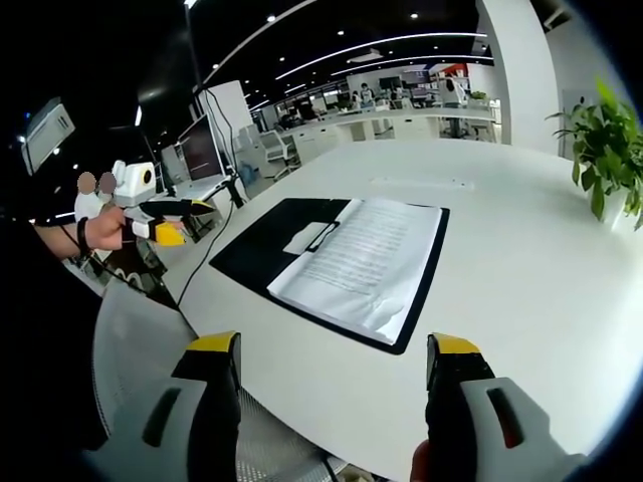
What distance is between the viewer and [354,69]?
4237 millimetres

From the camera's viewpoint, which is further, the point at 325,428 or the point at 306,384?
the point at 306,384

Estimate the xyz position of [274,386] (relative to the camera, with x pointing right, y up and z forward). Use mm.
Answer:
(-66, -169, 208)

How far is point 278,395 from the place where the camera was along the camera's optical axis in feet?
0.65

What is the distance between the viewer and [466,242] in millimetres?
307

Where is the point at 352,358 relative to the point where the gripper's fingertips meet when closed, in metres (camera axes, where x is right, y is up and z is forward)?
(0.022, -0.068, 0.093)

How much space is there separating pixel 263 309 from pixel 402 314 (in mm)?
209

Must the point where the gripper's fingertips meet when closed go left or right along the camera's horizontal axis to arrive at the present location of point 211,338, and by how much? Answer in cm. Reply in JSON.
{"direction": "left", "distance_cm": 5.7}

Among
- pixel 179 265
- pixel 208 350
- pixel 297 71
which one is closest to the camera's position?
pixel 208 350

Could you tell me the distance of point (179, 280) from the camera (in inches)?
18.13

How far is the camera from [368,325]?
0.760 feet

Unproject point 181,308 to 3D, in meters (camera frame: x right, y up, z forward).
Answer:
(-0.324, -0.138, 0.366)

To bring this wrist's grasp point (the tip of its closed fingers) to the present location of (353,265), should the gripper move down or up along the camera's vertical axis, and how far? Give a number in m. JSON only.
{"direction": "up", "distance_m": 0.031}

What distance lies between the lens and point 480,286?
9.27 inches

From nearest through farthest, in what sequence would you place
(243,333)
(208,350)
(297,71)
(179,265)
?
1. (208,350)
2. (243,333)
3. (179,265)
4. (297,71)

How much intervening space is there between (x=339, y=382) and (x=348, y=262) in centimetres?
18.3

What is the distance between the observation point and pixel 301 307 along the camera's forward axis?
292 millimetres

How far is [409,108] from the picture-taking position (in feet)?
8.60

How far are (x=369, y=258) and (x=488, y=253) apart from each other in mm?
203

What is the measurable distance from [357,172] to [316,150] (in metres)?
2.36

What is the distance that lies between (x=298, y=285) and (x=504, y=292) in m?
0.31

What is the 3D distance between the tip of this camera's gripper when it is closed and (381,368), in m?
0.12

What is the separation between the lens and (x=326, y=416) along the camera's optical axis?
0.17 metres

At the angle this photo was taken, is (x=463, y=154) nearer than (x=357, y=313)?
No

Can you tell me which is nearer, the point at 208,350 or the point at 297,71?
the point at 208,350

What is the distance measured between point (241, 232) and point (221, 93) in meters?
4.79

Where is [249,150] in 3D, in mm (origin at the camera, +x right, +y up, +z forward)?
(-1523, 1818, 3545)
